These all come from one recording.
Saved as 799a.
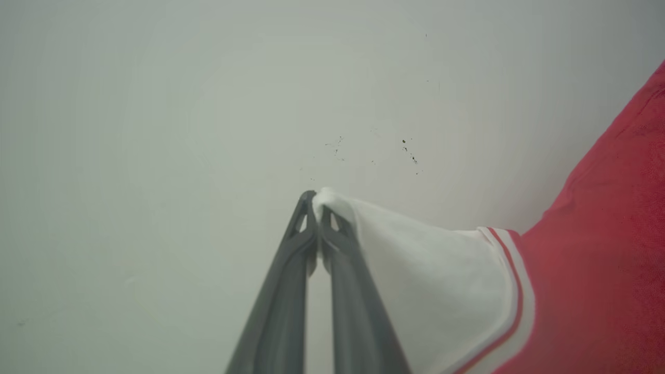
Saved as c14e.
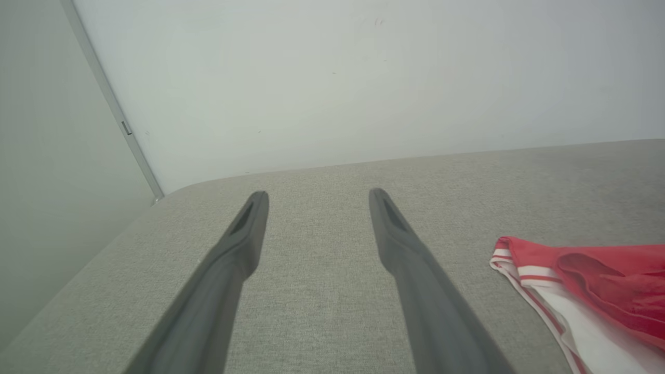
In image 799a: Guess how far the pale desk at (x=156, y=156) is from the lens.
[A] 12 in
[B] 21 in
A
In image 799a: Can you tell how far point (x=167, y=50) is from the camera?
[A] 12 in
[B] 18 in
A
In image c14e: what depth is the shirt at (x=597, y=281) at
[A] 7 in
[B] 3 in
A
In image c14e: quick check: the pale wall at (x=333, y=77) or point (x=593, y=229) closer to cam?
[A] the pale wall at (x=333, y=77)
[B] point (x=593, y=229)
B
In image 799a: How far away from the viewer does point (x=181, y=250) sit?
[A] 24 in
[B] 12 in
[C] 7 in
B
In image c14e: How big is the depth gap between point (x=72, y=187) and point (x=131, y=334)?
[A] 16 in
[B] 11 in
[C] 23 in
B
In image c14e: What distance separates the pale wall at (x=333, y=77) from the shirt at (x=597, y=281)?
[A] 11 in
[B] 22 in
B
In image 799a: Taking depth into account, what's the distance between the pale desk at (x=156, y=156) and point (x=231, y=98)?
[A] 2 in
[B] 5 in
B
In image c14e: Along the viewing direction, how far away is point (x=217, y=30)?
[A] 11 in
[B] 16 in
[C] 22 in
C
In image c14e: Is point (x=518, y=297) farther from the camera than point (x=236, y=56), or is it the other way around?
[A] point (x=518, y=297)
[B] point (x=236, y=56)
B
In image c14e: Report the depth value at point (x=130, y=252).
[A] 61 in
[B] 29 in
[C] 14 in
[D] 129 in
C
